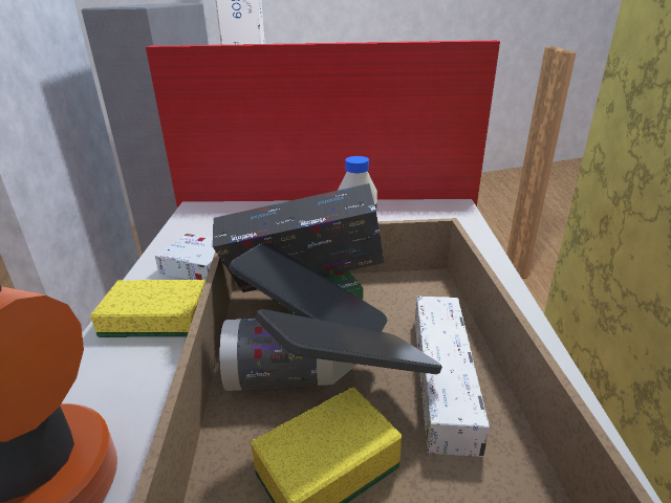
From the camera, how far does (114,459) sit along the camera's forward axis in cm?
37.1

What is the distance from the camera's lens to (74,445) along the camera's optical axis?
13.96 inches

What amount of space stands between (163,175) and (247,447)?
3.666 ft

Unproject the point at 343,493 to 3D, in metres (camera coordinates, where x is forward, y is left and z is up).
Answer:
(0.335, -0.006, -0.173)

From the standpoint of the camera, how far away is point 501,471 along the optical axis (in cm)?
36.5

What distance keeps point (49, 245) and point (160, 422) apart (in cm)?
120.7

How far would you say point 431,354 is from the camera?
43.1 centimetres

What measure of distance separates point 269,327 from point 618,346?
2.080 ft

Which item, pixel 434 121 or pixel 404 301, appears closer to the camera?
pixel 404 301

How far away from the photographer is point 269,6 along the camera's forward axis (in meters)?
2.29

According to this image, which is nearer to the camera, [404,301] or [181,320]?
[181,320]

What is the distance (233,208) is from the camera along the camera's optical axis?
0.83 meters

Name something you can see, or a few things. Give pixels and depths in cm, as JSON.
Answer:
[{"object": "box", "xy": [455, 384], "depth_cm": 39.9}, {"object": "phone", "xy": [303, 288], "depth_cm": 43.7}]

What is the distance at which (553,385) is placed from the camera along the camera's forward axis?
0.36 m

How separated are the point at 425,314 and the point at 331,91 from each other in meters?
0.44

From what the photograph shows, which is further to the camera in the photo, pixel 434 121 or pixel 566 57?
pixel 566 57

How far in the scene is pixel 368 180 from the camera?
23.81 inches

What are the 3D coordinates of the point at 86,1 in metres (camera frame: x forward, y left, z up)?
(2.038, 1.088, 1.093)
